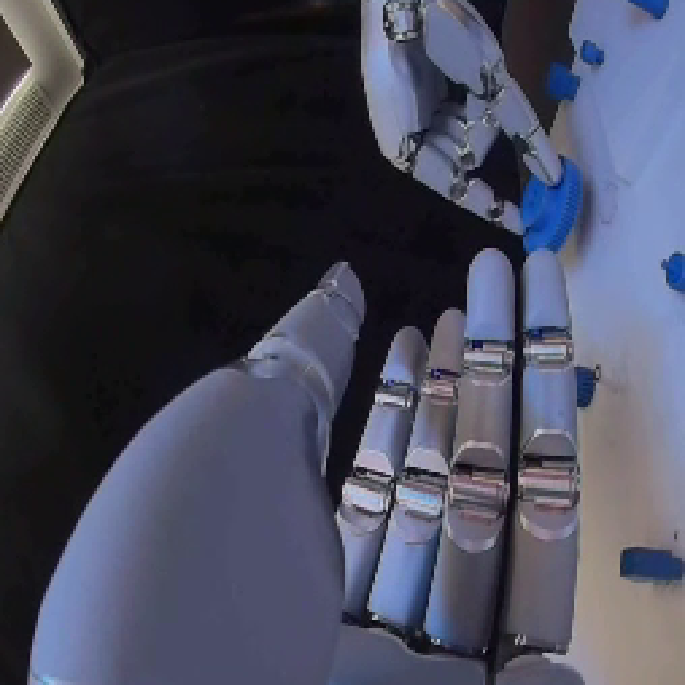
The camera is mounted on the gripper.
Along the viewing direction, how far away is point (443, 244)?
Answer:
68.5 cm
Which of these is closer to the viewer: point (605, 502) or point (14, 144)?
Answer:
point (605, 502)
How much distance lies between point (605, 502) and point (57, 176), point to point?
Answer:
130.2 cm
